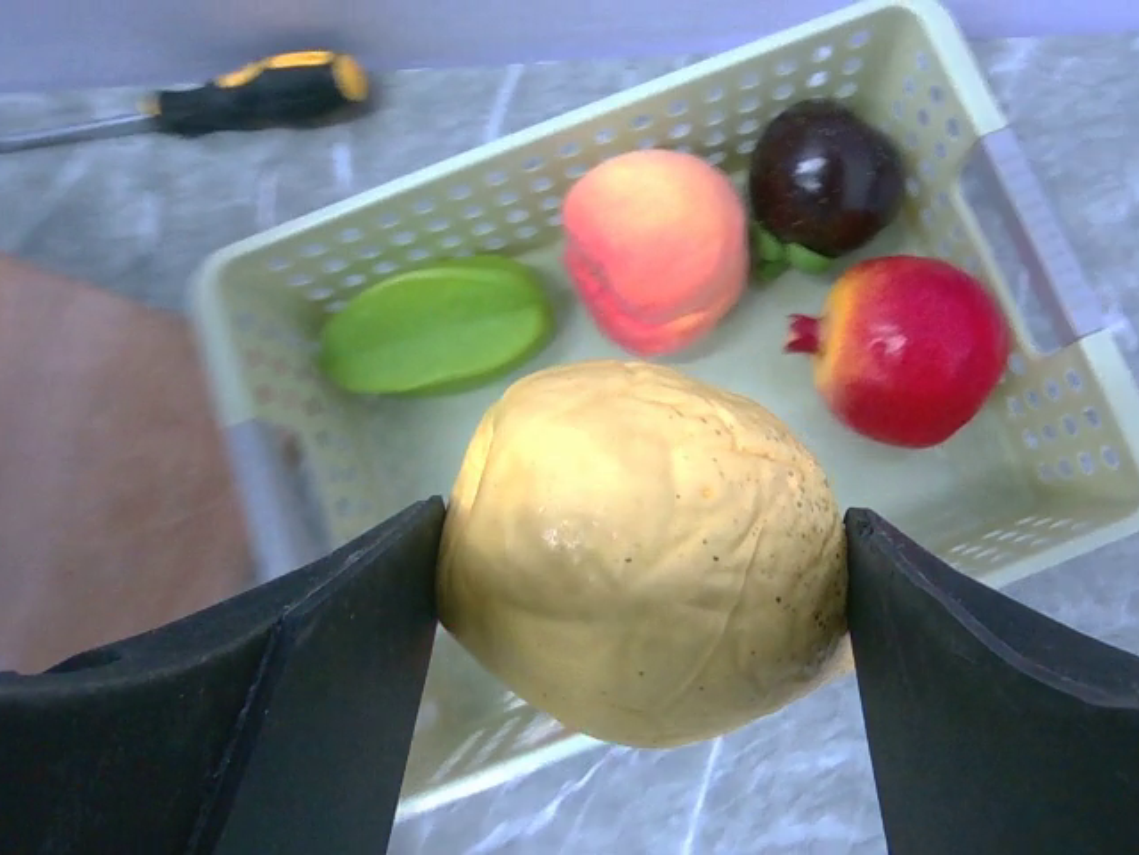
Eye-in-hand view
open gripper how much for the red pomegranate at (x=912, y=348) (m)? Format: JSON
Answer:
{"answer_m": 0.071}
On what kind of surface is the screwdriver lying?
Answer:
A grey, marble-patterned surface
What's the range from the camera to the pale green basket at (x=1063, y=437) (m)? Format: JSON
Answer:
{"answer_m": 0.288}
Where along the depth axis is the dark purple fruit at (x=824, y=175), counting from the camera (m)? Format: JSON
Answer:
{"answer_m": 0.296}
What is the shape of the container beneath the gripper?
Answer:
The container is rectangular with rounded corners.
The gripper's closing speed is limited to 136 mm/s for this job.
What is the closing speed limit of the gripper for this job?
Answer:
136 mm/s
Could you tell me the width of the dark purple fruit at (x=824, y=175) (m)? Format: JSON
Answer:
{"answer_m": 0.062}
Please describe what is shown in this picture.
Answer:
A gripper holds a large, pale yellow, rounded object above a perforated basket containing several fruits, with a screwdriver lying nearby.
